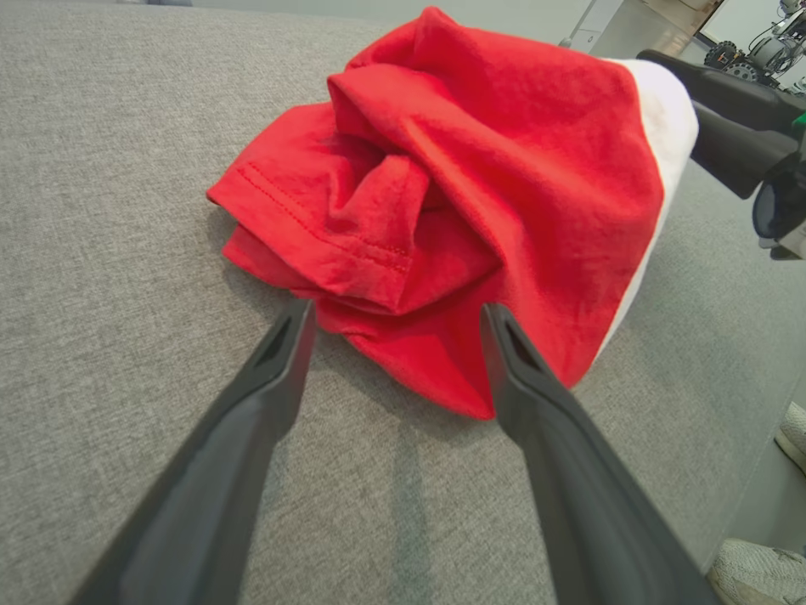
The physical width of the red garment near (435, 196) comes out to 12.4 cm.
